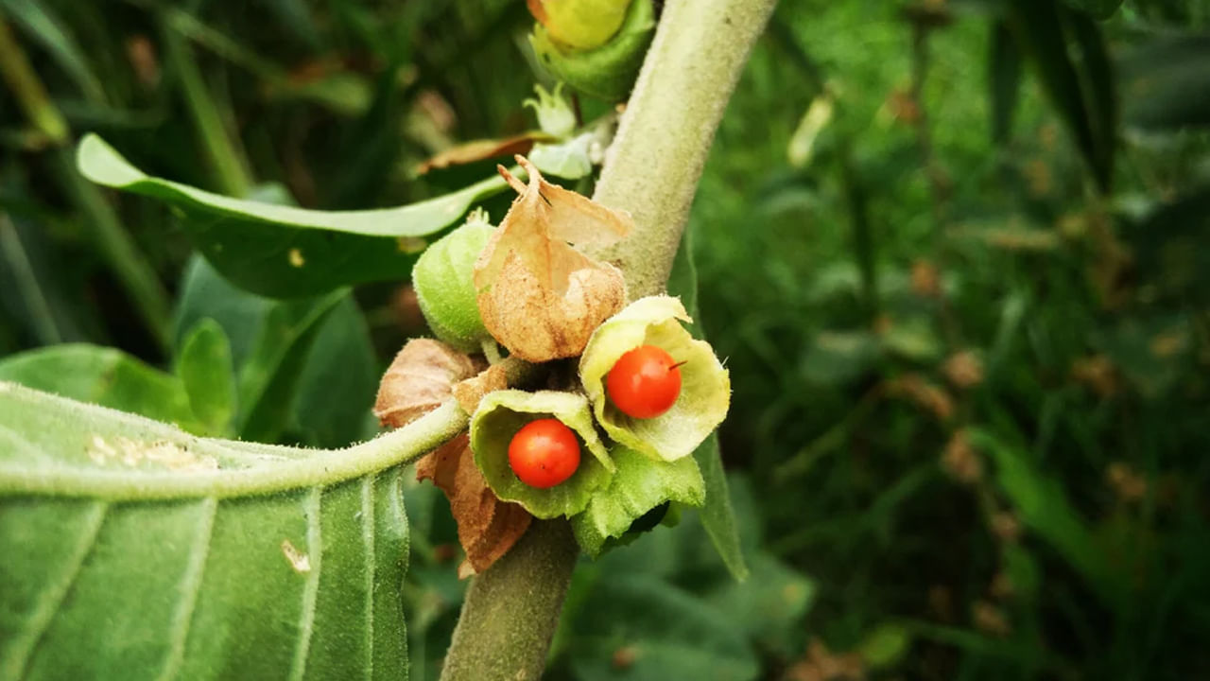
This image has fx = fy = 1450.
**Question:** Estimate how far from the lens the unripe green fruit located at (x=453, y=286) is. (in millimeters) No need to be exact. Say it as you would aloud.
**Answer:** one hundred twenty-nine millimetres

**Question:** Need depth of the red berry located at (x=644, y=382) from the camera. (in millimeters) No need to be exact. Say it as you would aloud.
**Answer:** one hundred nineteen millimetres

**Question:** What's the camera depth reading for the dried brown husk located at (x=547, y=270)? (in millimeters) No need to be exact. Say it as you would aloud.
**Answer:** one hundred twenty-four millimetres

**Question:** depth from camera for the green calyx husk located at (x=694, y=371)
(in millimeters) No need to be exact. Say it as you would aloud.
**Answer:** one hundred twenty-six millimetres

